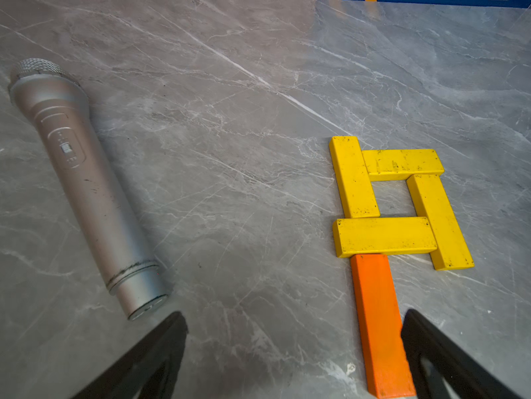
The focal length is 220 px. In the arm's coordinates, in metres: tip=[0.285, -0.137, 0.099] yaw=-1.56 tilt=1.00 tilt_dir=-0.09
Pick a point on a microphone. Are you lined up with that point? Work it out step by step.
Microphone: pixel (84, 186)
Going straight down, the gripper lands at: (278, 326)
Gap right in the image ≈ -0.148 m
Gap up in the image ≈ 0.084 m
Image right, in the arm's axes = (cos(yaw), sin(yaw)) = (cos(-1.56), sin(-1.56)) = (0.011, -1.000)
Image up, in the arm's axes = (-sin(yaw), cos(yaw)) = (1.000, 0.011)
Move = gap right × image right + gap up × image up = -0.148 × (0.011, -1.000) + 0.084 × (1.000, 0.011) = (0.082, 0.149) m
Target = tip + move = (0.285, -0.137) + (0.082, 0.149) = (0.367, 0.012) m
Length of the move = √(0.082² + 0.149²) = 0.170 m
Lined up (within 0.02 m)? 0.170 ≥ 0.02, so no
